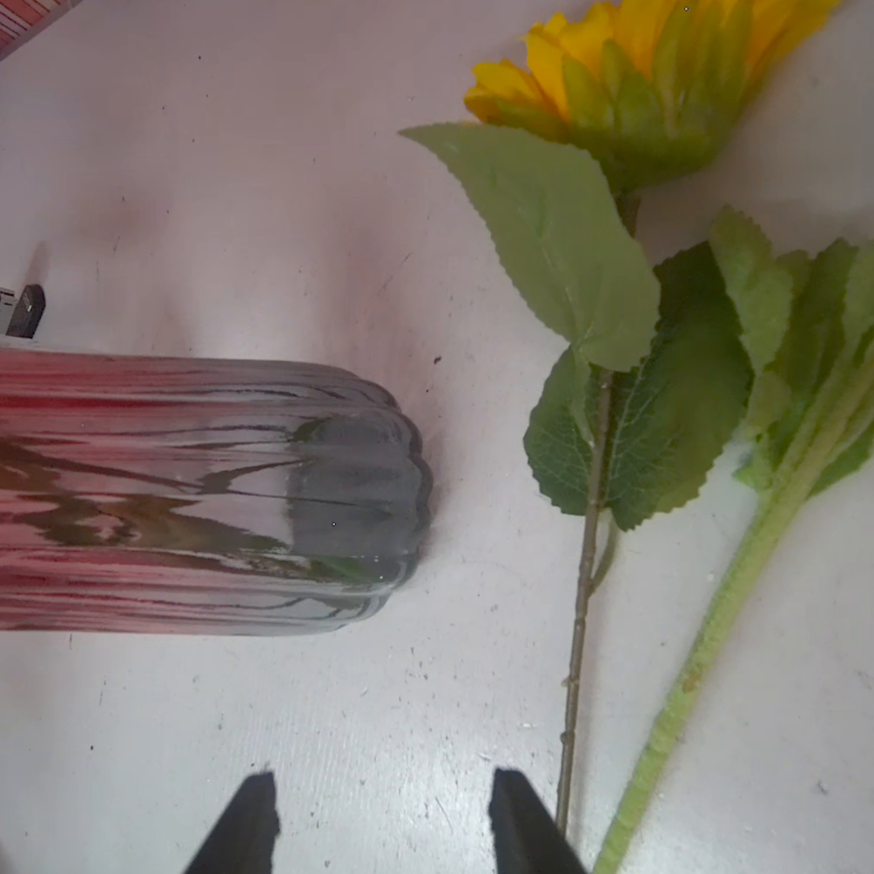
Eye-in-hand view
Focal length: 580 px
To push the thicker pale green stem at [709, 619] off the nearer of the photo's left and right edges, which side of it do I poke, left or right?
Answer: left
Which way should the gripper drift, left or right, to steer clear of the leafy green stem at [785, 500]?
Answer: left
